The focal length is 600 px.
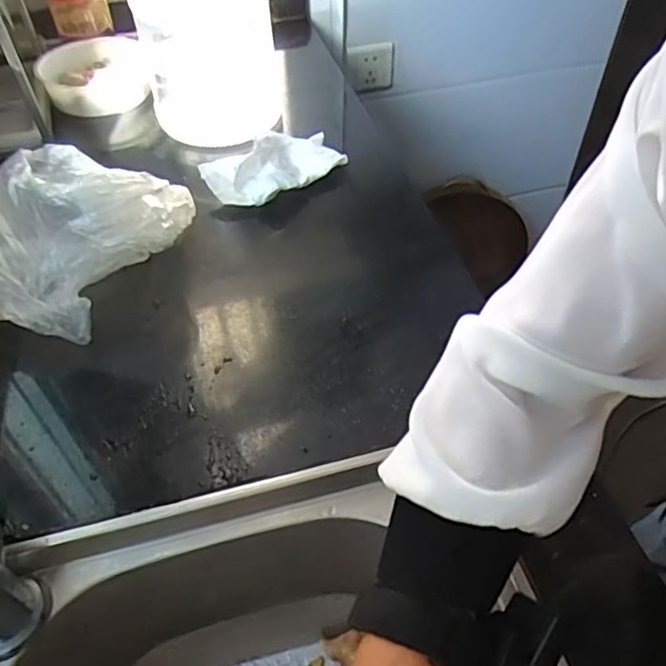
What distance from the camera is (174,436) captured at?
0.452 m

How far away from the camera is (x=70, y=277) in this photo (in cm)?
49.0

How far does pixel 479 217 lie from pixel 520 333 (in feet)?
4.551

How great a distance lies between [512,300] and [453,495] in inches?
3.86

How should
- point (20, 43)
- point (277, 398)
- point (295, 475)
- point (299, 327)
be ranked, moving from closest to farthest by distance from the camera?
point (295, 475) → point (277, 398) → point (299, 327) → point (20, 43)

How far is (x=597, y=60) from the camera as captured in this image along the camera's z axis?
1.811 metres

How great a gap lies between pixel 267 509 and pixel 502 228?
1.340 m

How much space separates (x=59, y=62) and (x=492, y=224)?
3.555ft

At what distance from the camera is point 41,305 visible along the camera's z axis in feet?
1.606

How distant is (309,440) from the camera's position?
17.77 inches

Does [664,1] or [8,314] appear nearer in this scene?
[8,314]

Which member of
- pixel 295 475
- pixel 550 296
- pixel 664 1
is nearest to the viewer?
pixel 550 296

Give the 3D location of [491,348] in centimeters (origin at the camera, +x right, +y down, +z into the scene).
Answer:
(7.8, 0.8, 29.1)

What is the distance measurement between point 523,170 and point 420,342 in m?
1.374

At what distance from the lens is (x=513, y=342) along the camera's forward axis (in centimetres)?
28.1

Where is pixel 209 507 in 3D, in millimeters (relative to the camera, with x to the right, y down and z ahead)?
(-88, 124, 422)

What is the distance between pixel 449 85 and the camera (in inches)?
62.43

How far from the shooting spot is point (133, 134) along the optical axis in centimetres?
90.3

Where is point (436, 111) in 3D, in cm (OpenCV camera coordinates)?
(27.3, -57.9, 156.2)

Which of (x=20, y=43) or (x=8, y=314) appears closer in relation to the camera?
(x=8, y=314)

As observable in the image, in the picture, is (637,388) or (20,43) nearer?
(637,388)

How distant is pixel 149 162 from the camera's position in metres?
0.765

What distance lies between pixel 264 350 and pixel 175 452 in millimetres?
115
